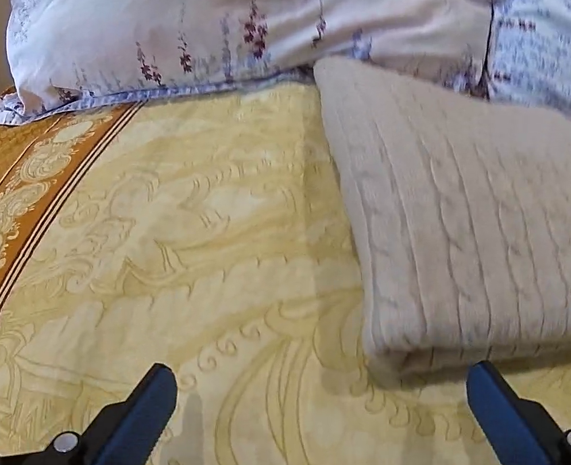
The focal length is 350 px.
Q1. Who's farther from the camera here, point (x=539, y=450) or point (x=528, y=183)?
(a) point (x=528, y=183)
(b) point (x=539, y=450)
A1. (a)

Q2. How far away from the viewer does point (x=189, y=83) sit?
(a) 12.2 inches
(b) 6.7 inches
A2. (a)

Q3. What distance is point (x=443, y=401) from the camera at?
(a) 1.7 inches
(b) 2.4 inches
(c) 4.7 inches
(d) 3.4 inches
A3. (c)

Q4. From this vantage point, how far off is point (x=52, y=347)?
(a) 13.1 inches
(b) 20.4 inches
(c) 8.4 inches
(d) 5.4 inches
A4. (d)

